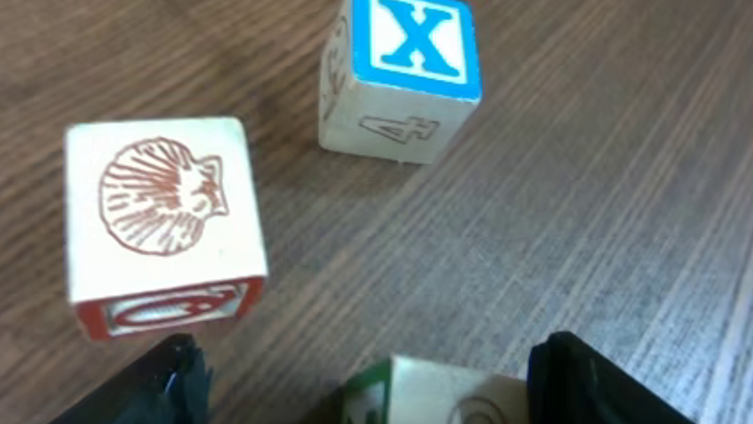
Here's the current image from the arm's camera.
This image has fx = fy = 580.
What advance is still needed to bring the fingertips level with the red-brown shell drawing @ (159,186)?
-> 0.5 in
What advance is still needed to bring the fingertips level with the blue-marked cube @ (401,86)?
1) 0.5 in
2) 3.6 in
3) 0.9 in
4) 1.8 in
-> 4) 1.8 in
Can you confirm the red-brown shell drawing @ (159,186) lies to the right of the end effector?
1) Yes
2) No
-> 2) No
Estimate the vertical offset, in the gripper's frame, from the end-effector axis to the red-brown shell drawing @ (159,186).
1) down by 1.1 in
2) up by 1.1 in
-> 2) up by 1.1 in
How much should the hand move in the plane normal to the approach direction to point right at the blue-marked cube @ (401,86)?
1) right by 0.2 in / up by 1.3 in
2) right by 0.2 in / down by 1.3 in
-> 1) right by 0.2 in / up by 1.3 in
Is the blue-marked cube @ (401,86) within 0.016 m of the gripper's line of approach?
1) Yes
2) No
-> 2) No
